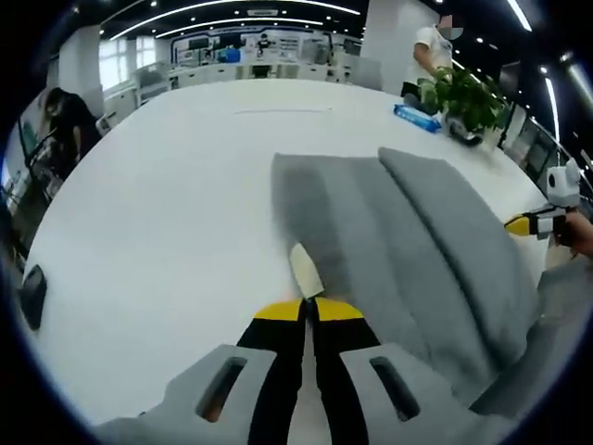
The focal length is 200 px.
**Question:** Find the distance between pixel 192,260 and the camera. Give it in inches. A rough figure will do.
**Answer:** 6 inches.

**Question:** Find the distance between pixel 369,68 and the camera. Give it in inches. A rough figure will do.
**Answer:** 72 inches.

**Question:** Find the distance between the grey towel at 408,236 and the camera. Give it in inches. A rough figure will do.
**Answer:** 7 inches.

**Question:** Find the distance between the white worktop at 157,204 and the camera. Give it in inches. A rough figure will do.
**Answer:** 7 inches.

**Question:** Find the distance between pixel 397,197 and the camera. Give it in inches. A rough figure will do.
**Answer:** 9 inches.

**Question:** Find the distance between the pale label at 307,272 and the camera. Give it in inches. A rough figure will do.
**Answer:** 5 inches.

